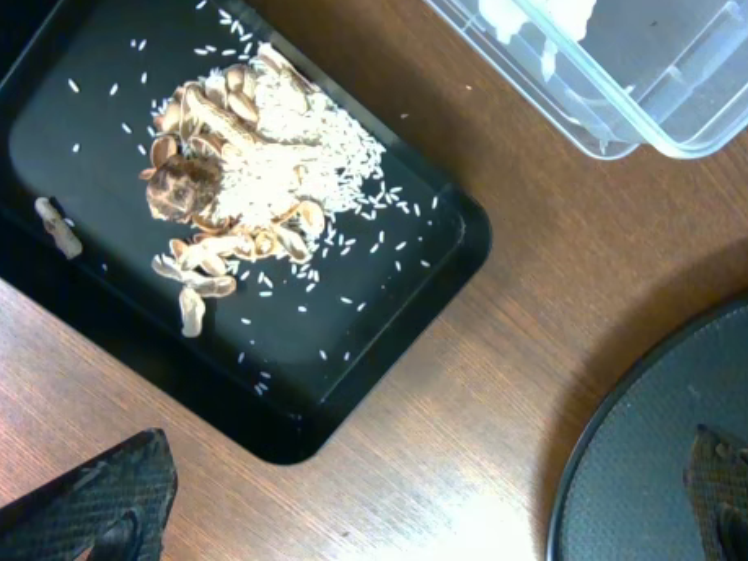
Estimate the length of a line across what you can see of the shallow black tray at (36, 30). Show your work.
Physical size ≈ 19.1 cm
Edges: (81, 330), (284, 41)
Apparent size = √((284 - 81)² + (330 - 41)²) = 353 px
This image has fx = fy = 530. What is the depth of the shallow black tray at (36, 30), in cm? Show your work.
Distance = focal length × physical size / apparent size = 530 × 19.1 / 353 = 28.7 cm
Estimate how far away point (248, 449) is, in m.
0.298
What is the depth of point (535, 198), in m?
0.322
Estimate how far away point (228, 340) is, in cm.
32.2
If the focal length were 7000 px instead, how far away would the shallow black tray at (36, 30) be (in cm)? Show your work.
Distance = focal length × physical size / apparent size = 7000 × 19.1 / 353 = 378.8 cm
